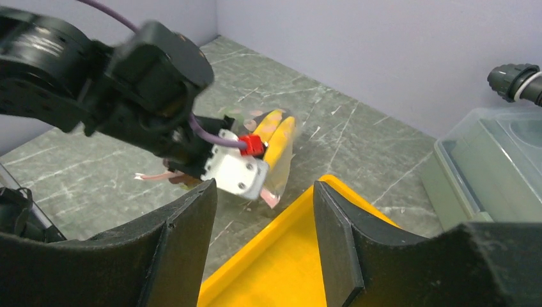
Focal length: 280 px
How far ahead of the fingertips, along the gripper's axis, is the bag near <278, 137>? A rough figure will do. Tell me briefly.
Still 25 centimeters.

What lateral correction lines the TCP up with the bag near <278, 137>? A rough figure will do. Tell me briefly.
Estimate: 1 centimeter right.

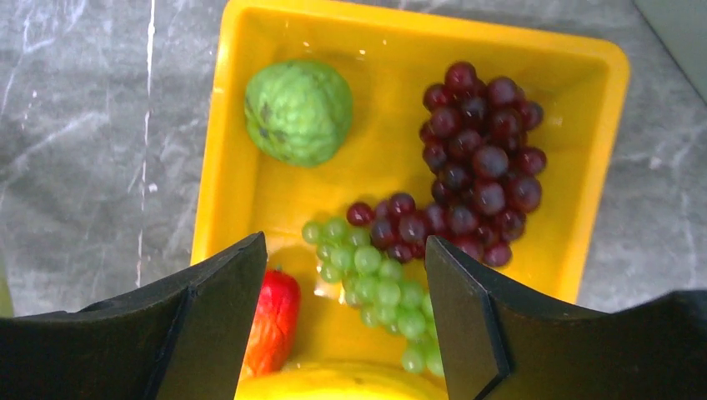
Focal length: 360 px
How far ahead of the fingertips, along the gripper's axis, is the yellow plastic tray near <212, 167>? A rough figure will do. Tell me briefly.
Still 8 centimeters.

What lateral correction lines the TCP up with the yellow plastic tray near <212, 167>? A rough figure will do. Tell me briefly.
Estimate: 9 centimeters left.

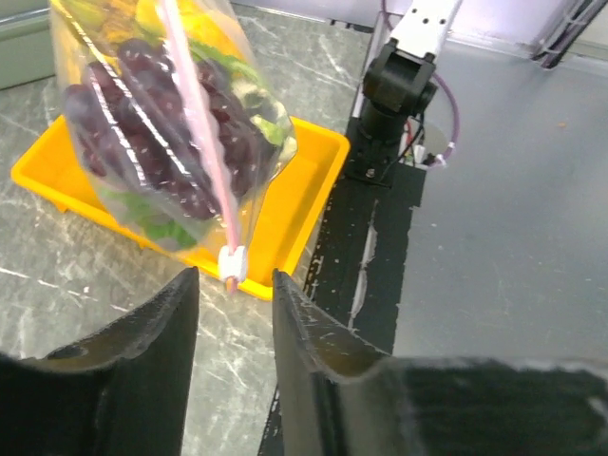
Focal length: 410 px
How far ahead of the fingertips, along the gripper's axis, is the pale pink zipper strip near <196, 123>? A rough figure will do. Tell me briefly.
Still 5 centimeters.

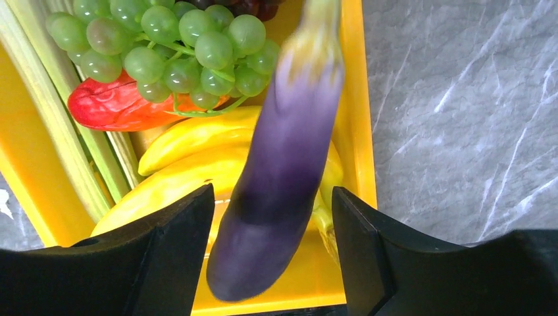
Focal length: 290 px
How far ahead of the fingertips, along the gripper's axis, is the red pepper? A rough figure will do. Tell me briefly.
Still 6 centimeters.

